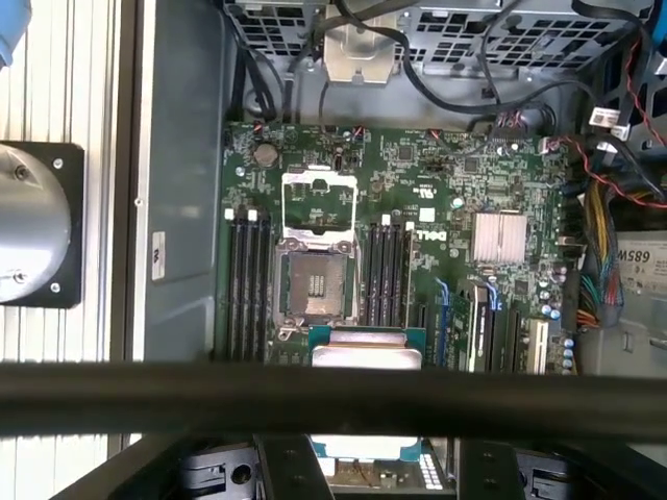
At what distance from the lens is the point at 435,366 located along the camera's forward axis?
1.212ft

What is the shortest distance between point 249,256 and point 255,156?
89 millimetres

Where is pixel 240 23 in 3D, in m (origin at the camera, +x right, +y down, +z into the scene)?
(-0.074, -0.182, 0.320)

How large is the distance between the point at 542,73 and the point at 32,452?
0.612m

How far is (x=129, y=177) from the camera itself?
223 millimetres

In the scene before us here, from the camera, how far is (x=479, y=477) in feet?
0.259

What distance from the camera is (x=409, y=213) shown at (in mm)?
368

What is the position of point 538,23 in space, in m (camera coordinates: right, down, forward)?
(0.147, -0.167, 0.294)

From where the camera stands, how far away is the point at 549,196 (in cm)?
36.3

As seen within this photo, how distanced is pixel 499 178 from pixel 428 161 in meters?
0.064

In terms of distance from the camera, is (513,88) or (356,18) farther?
(513,88)

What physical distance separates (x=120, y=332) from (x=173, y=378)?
0.641ft

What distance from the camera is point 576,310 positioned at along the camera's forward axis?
0.345 metres

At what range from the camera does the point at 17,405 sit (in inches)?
2.11

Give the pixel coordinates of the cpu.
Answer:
(367, 353)

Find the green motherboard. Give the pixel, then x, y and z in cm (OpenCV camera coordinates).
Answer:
(438, 199), at (9.2, -4.9, 36.7)

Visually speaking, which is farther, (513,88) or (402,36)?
(513,88)

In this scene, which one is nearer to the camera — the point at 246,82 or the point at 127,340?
the point at 127,340

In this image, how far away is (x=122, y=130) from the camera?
0.728 feet
